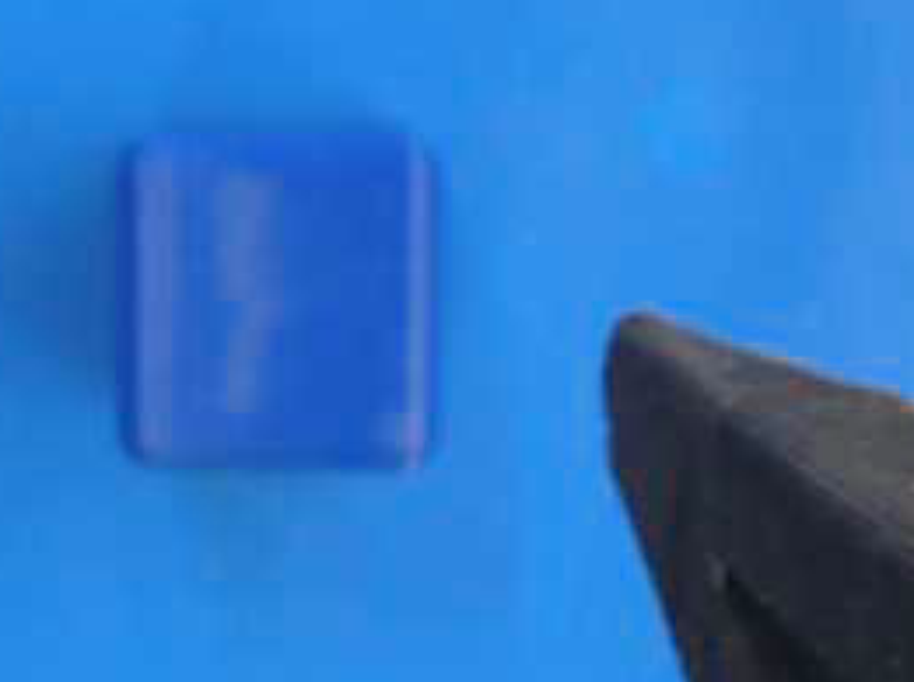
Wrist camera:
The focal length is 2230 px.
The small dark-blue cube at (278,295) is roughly 3.7 centimetres across.
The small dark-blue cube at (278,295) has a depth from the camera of 26.2 centimetres.
